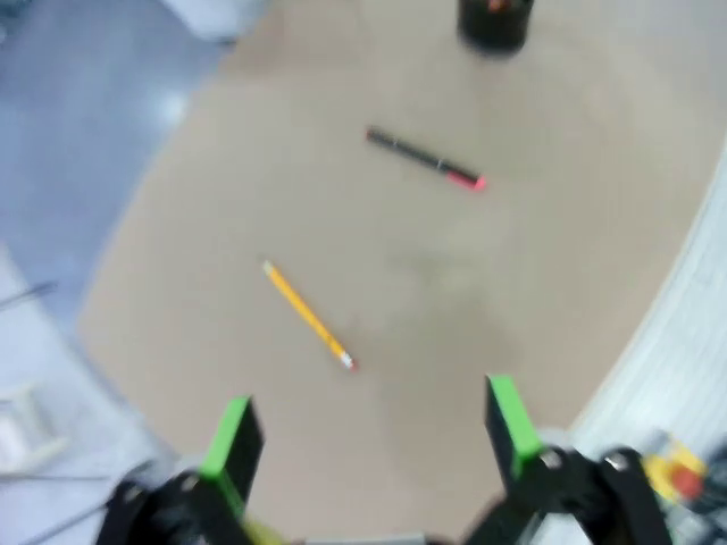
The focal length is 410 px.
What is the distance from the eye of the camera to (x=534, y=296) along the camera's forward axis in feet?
1.29

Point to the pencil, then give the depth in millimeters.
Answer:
(308, 315), 433 millimeters

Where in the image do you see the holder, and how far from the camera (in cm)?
[495, 23], 33.7 cm

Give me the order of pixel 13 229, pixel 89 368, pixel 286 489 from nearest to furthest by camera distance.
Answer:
pixel 286 489 → pixel 89 368 → pixel 13 229

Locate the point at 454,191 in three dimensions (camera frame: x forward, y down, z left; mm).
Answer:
(409, -92, -92)

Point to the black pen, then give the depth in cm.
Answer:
[426, 158], 40.7 cm

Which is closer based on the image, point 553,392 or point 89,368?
point 553,392

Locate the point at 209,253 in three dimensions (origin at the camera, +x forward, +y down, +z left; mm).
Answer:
(463, -32, 183)

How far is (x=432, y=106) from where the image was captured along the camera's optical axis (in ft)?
1.36

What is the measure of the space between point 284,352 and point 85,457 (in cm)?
205.5

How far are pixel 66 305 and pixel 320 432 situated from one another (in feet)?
6.29

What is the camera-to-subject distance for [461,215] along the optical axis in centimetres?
40.8

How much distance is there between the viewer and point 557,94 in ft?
1.27

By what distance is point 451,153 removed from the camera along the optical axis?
41.0 cm

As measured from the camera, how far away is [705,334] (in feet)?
3.61

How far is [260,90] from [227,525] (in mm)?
479

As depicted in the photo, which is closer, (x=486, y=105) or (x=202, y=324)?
(x=486, y=105)

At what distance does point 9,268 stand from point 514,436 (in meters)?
2.77

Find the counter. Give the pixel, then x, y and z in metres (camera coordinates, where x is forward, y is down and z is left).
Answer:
(545, 261), at (0.391, -0.020, -0.183)

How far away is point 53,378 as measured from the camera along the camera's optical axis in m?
1.72

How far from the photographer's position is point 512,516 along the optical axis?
0.08 m
